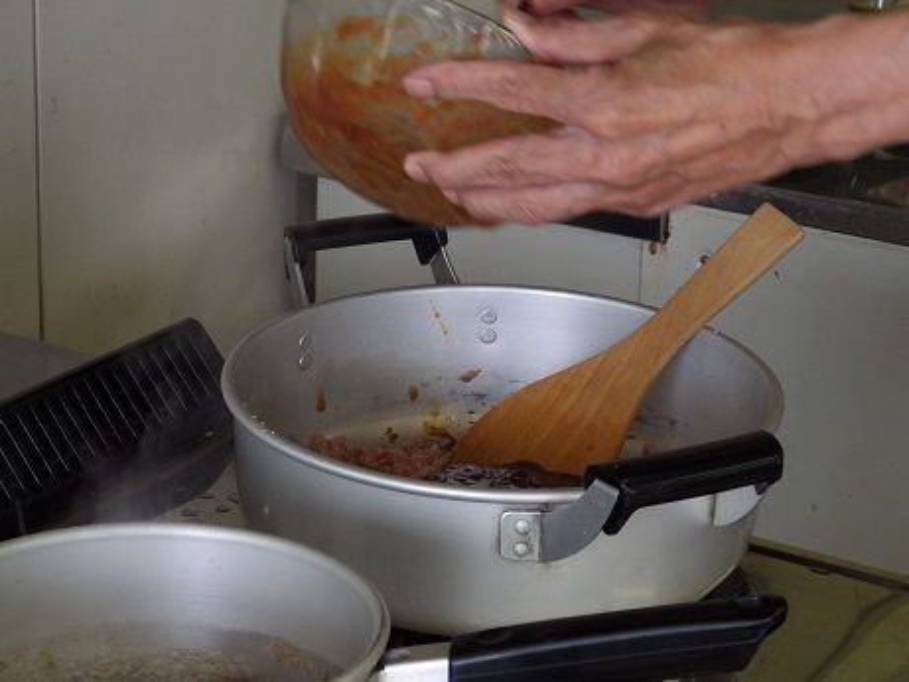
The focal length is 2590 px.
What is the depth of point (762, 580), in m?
1.450
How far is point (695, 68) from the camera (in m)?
1.259
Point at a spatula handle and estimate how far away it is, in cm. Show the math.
Location: (720, 280)
Edges: (649, 347), (785, 217)
Size in the image = √((785 - 649)² + (347 - 217)²) = 188 px
True size ≈ 10.6 cm
Distance from the camera = focal length × true size / size in the image = 2590 × 10.6 / 188 = 146.0 cm
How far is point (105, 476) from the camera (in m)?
1.405
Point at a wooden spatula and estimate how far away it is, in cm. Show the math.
Location: (624, 367)
Edges: (489, 466), (793, 225)
Size in the image = √((793 - 489)² + (466 - 225)²) = 388 px
True size ≈ 21.8 cm
Distance from the camera = focal length × true size / size in the image = 2590 × 21.8 / 388 = 145.5 cm
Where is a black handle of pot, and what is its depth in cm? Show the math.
Location: (691, 474)
Edges: (588, 483), (781, 452)
Size in the image = √((781 - 588)² + (483 - 452)²) = 195 px
True size ≈ 9.3 cm
Distance from the camera = focal length × true size / size in the image = 2590 × 9.3 / 195 = 123.5 cm
